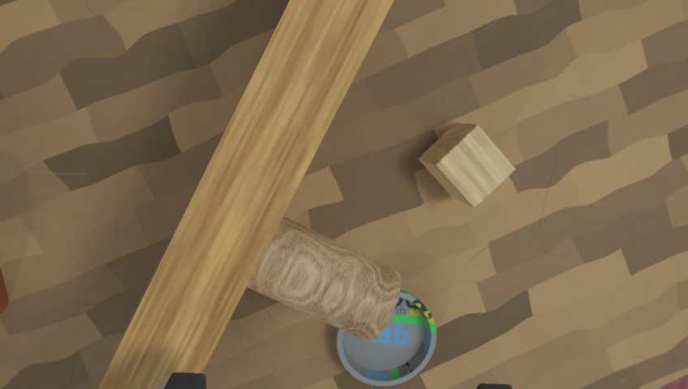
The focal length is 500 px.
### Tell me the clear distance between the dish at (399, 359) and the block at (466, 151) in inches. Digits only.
2

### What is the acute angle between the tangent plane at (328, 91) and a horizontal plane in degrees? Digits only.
0

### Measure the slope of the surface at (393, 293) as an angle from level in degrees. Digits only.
37

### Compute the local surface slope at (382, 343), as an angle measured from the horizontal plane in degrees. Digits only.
0

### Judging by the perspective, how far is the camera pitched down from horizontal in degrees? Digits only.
78

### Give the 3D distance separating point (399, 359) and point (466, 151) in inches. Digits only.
5

